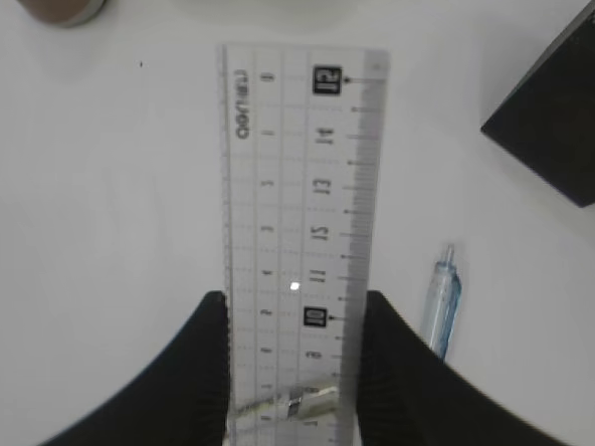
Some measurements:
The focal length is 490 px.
Q: If you stretched a string from the spot at <413, 354> straight to the spot at <67, 69>, how long would it be?
A: about 295 mm
Q: Depth to the spot at <41, 47>, please.
A: about 307 mm
Q: Which is nearest the camera out of the spot at <138, 107> and the spot at <413, 354>?
A: the spot at <413, 354>
Q: What's the camera's distance to the spot at <365, 423>?
A: about 106 mm
Q: The spot at <365, 423> is how far from the spot at <163, 329>?
A: about 186 mm
Q: What's the depth to the spot at <163, 329>?
A: about 270 mm
Q: From the camera, how far is the spot at <67, 69>?
A: about 304 mm
Q: How far does the camera sit from the spot at <72, 238>?
A: about 285 mm
